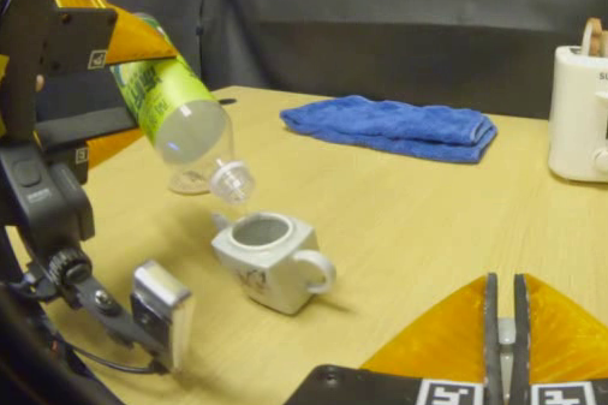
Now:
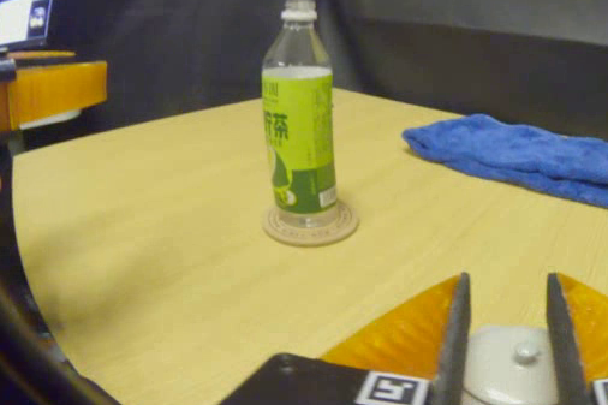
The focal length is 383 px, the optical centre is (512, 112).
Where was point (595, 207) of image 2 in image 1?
[422, 160]
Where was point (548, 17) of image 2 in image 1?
[402, 6]
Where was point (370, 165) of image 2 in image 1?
[256, 140]
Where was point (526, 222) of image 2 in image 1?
[358, 172]
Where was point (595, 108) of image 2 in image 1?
[446, 81]
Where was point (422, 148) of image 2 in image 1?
[294, 124]
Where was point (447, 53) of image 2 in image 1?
[326, 45]
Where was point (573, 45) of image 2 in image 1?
[423, 27]
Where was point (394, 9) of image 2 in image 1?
[284, 10]
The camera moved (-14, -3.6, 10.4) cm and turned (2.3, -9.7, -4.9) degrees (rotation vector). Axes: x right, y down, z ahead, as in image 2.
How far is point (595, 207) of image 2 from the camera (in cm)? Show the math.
Match in image 1: (422, 160)
Lens distortion: too large to triangulate
Estimated depth ≈ 42.4 cm
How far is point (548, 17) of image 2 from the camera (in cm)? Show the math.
Match in image 1: (402, 6)
Lens distortion: too large to triangulate
Estimated depth ≈ 65.2 cm
